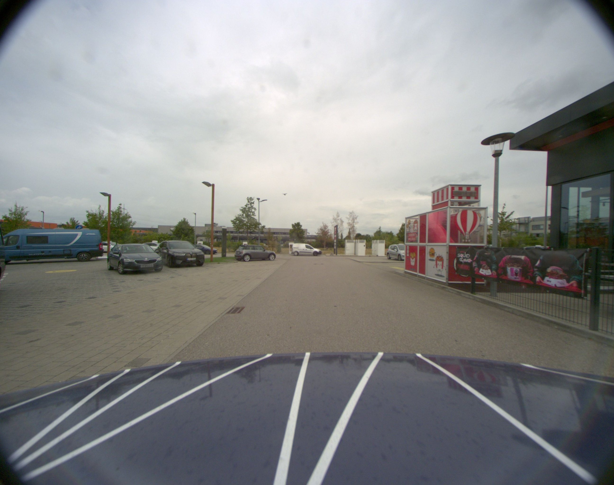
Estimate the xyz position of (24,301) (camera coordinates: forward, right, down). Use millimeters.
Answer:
(6089, -7998, 1597)

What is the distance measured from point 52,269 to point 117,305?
12497mm

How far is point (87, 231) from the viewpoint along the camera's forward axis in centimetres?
1708

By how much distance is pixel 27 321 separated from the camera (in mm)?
4609

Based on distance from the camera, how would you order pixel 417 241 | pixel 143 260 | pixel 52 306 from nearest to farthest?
1. pixel 52 306
2. pixel 417 241
3. pixel 143 260

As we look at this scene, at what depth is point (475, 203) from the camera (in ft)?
27.9

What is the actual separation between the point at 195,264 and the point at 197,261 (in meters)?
0.23

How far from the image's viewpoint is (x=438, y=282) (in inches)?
288

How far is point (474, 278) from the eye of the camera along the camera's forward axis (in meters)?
5.50

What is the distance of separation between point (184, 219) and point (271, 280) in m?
36.0

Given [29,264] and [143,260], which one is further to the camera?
[29,264]

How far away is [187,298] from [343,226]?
48.1 m

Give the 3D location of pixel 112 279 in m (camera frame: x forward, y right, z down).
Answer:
(9.61, -8.74, 1.54)

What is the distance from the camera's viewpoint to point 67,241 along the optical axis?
52.2 ft

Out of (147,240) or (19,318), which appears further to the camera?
(147,240)

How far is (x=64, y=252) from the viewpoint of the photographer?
15773 mm

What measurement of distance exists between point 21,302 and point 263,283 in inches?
270

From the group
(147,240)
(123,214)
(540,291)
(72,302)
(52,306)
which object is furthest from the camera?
(147,240)

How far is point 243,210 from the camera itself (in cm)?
2110

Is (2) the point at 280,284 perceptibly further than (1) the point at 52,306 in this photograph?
Yes

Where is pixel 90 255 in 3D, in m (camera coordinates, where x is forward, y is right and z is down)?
(16.82, -16.98, 0.84)

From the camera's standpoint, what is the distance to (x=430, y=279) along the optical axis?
7.74 m

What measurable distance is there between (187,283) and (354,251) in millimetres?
26681
